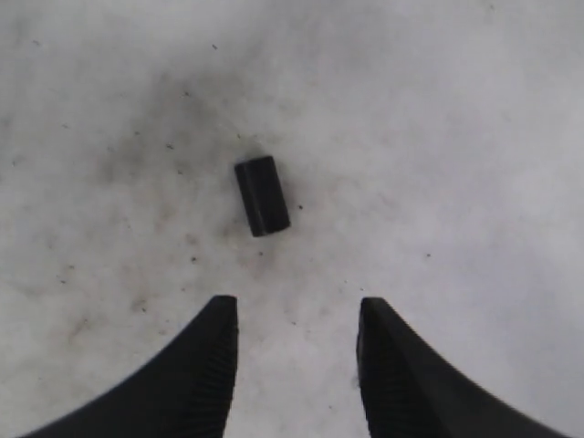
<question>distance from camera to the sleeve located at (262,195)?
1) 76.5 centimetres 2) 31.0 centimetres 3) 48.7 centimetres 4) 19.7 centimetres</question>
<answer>4</answer>
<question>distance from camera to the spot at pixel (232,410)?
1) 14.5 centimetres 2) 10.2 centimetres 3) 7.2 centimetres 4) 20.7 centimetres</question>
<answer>4</answer>
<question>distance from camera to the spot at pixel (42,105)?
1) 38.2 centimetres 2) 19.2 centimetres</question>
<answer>2</answer>
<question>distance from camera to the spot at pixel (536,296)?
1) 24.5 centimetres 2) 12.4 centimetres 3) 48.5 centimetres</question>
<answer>1</answer>
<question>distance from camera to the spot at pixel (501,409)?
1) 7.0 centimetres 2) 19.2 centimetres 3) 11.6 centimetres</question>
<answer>1</answer>
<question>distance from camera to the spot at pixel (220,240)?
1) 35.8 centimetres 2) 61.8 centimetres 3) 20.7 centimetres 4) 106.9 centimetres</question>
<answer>3</answer>
